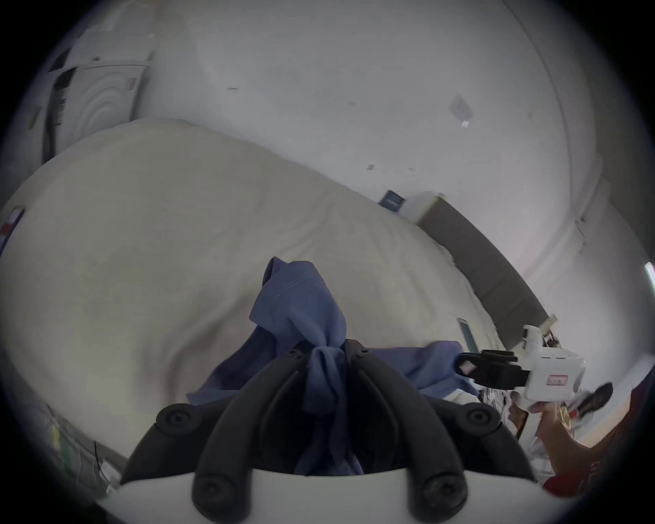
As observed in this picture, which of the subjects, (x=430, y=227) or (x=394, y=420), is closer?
(x=394, y=420)

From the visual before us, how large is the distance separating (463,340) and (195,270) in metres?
0.83

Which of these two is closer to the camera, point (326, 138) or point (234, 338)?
point (234, 338)

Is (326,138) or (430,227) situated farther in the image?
(430,227)

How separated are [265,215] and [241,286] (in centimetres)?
22.7

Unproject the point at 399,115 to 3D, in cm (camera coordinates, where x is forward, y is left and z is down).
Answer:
(92.7, -44.5, -91.6)

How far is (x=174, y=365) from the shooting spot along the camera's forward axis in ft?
0.51

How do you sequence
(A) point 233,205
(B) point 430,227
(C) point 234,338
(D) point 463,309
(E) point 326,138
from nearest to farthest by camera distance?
(C) point 234,338
(A) point 233,205
(D) point 463,309
(E) point 326,138
(B) point 430,227

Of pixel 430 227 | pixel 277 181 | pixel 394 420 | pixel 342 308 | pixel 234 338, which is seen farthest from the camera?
pixel 430 227

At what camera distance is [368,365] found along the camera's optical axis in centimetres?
7.9

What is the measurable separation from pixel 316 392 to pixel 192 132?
106.8 cm

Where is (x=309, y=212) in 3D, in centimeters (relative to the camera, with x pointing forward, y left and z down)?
(60.0, 5.6, -16.1)

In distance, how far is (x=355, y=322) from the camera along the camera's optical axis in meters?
0.37

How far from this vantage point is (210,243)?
0.31 metres

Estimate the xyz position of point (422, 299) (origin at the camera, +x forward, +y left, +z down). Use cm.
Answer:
(60.5, -32.3, 12.7)

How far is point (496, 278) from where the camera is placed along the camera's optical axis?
0.78 m

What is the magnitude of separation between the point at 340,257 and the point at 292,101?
0.95 metres

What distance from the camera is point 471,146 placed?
42.35 inches

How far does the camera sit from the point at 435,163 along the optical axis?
3.853ft

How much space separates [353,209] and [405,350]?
2.220 feet

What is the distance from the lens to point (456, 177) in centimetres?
126.6

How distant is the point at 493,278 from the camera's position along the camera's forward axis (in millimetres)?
793

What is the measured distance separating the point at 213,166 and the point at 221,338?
1.776ft
